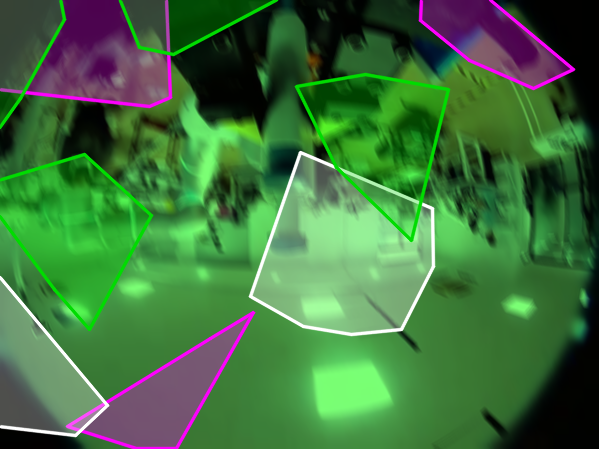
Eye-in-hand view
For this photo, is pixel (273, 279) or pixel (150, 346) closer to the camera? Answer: pixel (150, 346)
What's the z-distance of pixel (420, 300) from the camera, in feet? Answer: around 8.5 ft
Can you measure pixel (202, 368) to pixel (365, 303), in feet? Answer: around 8.7 ft
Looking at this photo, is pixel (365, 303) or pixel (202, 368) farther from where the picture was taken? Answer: pixel (365, 303)
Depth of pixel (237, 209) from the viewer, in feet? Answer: around 17.1 ft
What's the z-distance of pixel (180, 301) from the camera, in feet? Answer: around 9.5 ft
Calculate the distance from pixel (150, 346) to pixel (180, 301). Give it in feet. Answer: around 4.9 ft
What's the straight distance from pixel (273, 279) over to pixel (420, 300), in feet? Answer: around 10.3 ft
